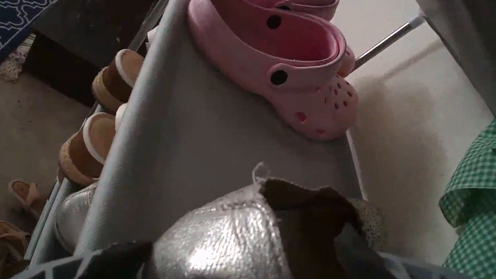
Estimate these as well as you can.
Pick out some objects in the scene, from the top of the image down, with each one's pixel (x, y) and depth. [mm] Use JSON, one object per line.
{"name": "tan sandal", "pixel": [112, 87], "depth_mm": 344}
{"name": "tan sandal", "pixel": [82, 158], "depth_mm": 272}
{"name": "tan sandal", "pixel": [30, 200], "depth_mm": 655}

